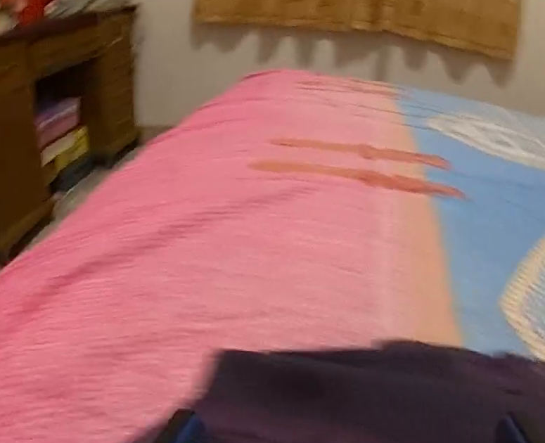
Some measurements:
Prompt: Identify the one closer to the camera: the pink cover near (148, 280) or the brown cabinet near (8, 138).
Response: pink cover

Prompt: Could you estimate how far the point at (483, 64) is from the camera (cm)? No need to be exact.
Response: 177

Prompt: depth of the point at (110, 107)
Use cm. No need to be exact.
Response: 189

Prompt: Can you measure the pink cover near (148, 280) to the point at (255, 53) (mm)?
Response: 1859

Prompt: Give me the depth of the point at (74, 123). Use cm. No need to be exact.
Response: 169

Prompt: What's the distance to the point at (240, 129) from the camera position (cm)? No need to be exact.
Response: 68

